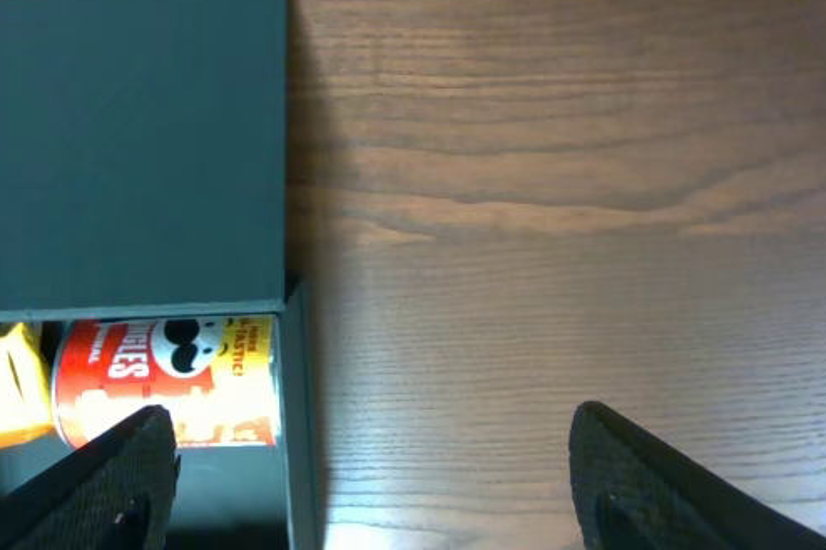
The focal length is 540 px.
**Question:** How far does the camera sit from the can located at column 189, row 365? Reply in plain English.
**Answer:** It's about 0.238 m away.

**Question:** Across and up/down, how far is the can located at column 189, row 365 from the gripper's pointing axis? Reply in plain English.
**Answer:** You'd move 0.078 m to the left and 0.075 m down.

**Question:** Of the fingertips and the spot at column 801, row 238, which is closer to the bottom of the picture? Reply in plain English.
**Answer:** The fingertips are nearer the bottom of the picture than the spot at column 801, row 238.

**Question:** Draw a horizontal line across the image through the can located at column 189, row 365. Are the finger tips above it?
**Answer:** No.

